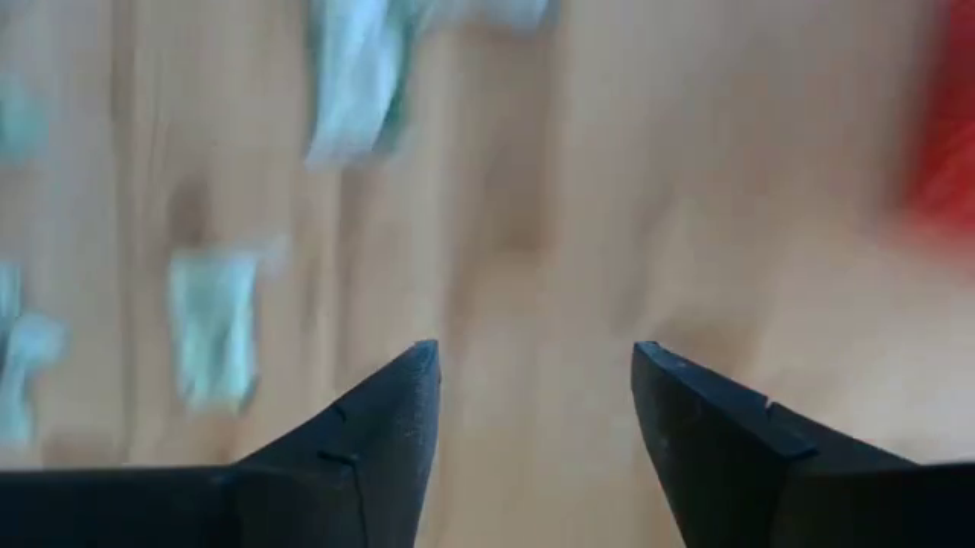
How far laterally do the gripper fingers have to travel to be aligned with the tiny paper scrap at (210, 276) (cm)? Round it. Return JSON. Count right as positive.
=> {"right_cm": -13}
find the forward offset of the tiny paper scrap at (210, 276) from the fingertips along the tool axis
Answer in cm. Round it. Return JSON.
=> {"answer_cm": 10}
